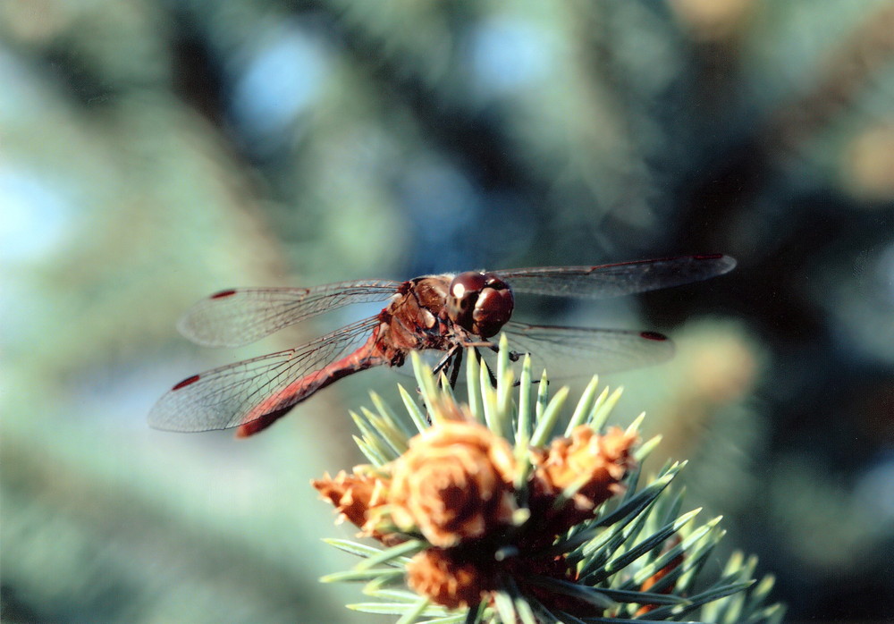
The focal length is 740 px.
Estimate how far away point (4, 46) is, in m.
0.09
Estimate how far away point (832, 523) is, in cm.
8.7
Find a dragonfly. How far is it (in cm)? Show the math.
Location: (403, 334)
Edges: (162, 397), (734, 263)
Size in pixels = sqrt((734 - 162)^2 + (397 - 263)^2) = 587 px
Actual size: about 5.4 cm
Depth = focal length * actual size / size in pixels = 740 * 5.4 / 587 = 6.8 cm
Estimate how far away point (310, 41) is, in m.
0.09
